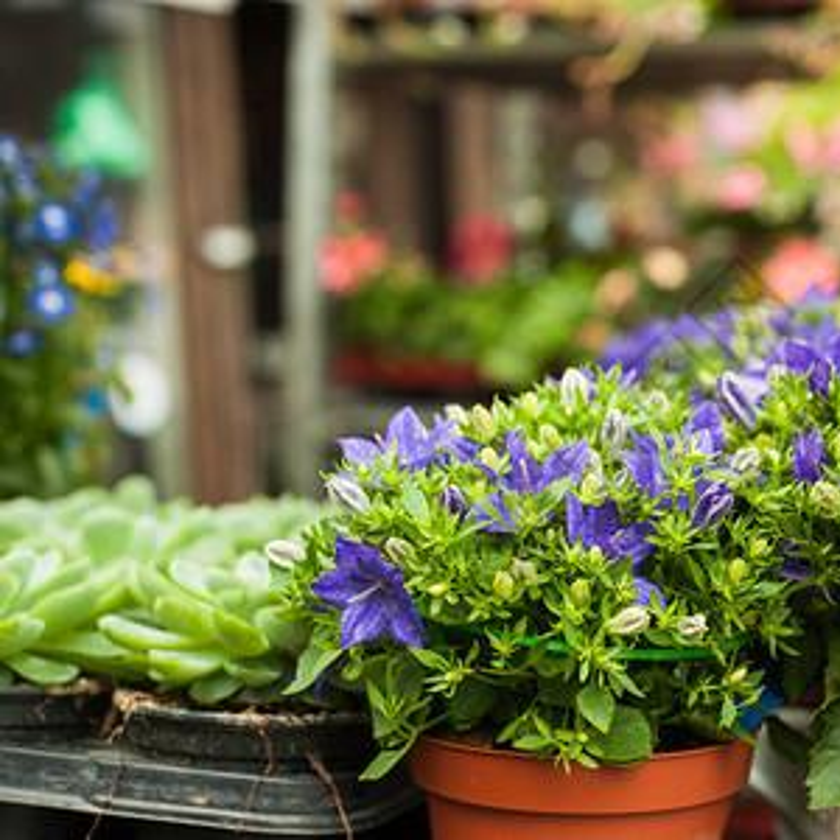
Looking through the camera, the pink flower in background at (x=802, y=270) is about 2.4 m away.
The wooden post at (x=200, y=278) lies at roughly 2.3 m from the camera.
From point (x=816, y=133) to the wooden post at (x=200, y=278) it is 0.7 m.
